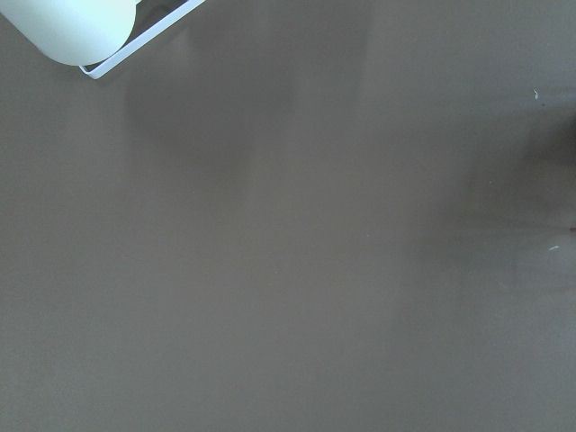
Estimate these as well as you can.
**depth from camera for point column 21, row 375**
359mm.

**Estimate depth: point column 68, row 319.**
360mm.

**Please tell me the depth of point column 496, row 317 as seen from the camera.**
372mm.

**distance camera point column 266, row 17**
359mm.

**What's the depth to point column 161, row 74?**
357mm.

